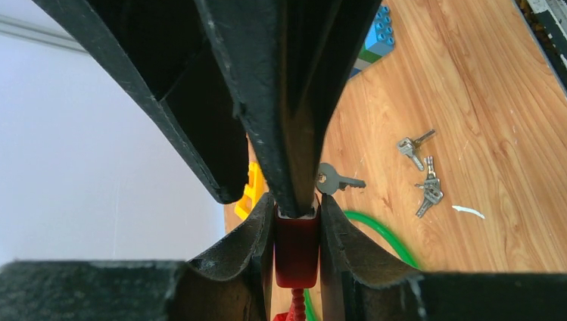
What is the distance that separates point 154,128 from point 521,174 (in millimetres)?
787

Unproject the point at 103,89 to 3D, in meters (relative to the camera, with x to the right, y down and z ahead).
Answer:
(-0.436, -0.172, 0.816)

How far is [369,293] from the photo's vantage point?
0.157ft

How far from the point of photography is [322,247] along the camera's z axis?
118 mm

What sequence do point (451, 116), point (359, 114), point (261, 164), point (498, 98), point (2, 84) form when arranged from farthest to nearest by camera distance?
1. point (2, 84)
2. point (359, 114)
3. point (451, 116)
4. point (498, 98)
5. point (261, 164)

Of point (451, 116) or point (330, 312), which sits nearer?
point (330, 312)

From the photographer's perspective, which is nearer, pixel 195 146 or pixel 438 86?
pixel 195 146

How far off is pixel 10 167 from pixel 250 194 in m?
0.47

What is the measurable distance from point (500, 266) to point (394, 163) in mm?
155

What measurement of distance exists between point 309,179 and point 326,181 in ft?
0.14

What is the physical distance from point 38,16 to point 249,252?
2.993 feet

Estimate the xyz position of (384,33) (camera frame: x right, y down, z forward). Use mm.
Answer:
(127, -159, 404)

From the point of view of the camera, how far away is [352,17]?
9.5 centimetres

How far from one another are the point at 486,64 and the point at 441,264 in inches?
8.01

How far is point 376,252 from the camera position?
83mm

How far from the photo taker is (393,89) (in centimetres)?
40.2

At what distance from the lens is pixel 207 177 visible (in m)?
0.10

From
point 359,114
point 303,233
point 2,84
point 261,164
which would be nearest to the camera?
point 261,164

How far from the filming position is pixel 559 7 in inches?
10.20

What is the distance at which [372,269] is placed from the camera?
7.0 cm

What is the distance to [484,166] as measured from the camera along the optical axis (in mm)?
296

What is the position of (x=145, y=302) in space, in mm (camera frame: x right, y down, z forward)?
(-14, 14, 33)
